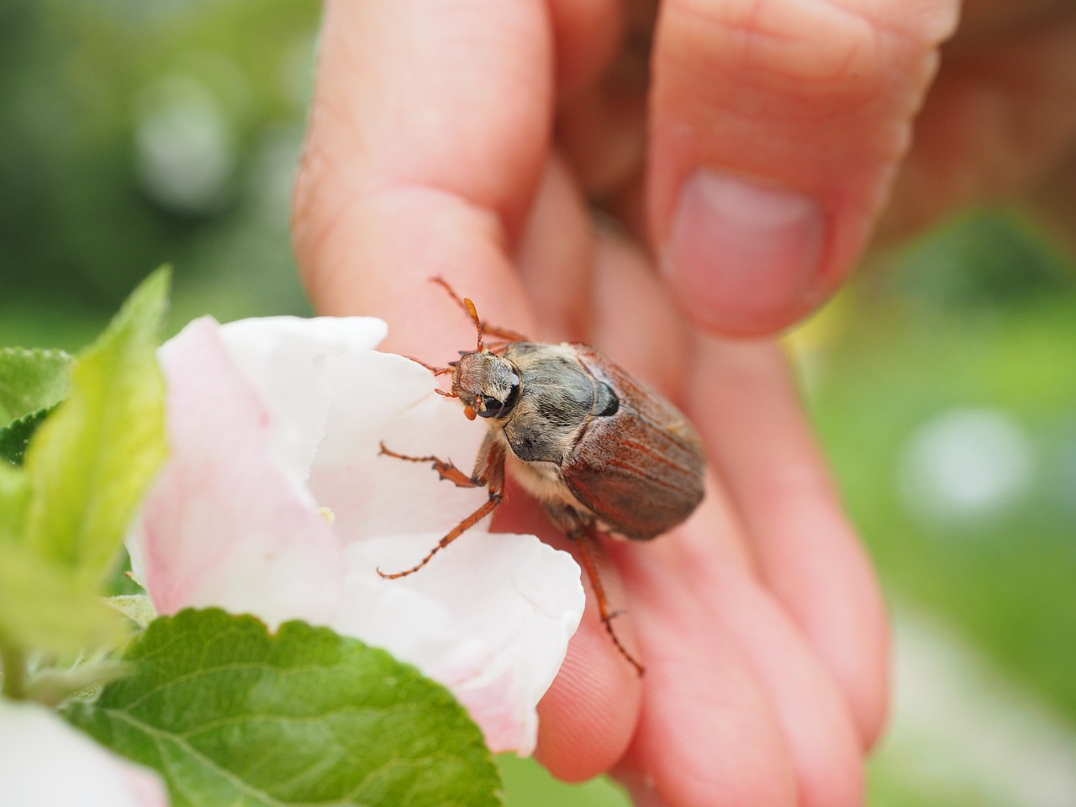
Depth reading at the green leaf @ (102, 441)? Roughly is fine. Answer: 0.10 meters
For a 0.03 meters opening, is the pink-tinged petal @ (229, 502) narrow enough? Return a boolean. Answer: True
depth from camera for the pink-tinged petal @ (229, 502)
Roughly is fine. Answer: 0.11 meters
